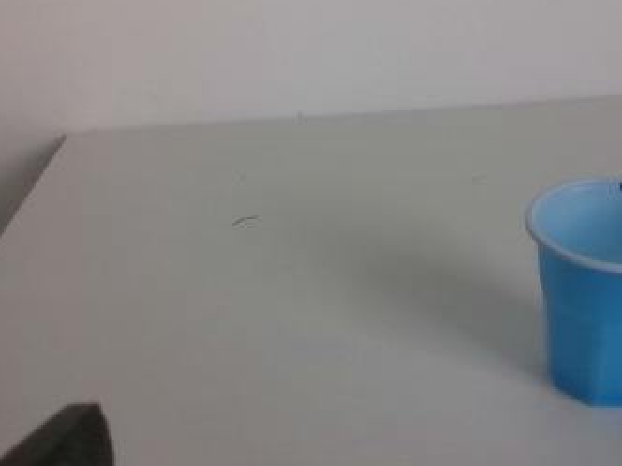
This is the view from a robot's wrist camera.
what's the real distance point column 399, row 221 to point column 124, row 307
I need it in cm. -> They're about 16.8cm apart.
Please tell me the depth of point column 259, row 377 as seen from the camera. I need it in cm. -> Around 39.1cm.
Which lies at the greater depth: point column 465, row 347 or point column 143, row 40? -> Point column 143, row 40.
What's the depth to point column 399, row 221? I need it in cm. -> I'd say 50.8cm.
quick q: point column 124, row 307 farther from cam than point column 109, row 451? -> yes
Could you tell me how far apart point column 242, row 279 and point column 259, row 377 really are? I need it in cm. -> Around 8.7cm.
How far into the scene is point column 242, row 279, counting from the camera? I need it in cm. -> It's 46.7cm away.
